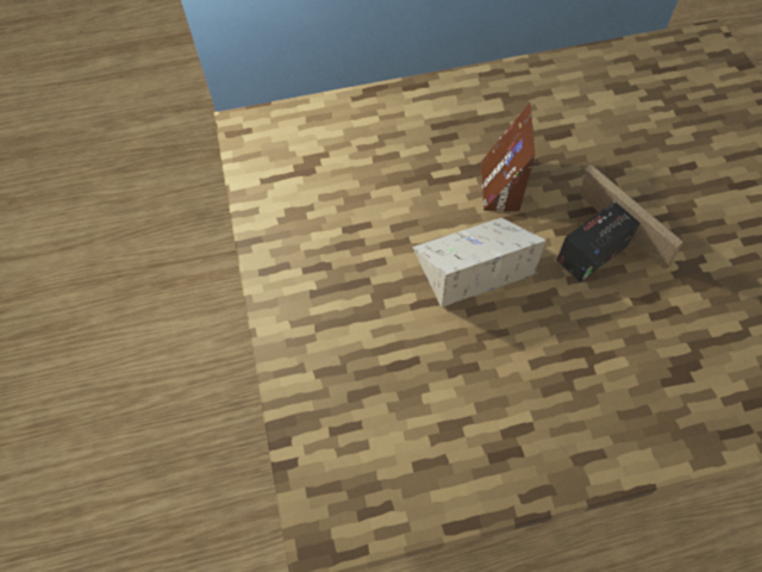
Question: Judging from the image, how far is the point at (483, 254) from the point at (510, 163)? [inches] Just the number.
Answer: 6.2

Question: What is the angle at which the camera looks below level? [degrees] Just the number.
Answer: 60

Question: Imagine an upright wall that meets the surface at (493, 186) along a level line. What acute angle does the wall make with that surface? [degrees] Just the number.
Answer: 22

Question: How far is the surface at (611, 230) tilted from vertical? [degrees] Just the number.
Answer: 90

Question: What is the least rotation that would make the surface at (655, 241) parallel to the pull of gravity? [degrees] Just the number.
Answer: 11

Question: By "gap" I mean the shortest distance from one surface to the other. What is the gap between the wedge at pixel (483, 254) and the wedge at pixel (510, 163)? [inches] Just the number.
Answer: 0.5

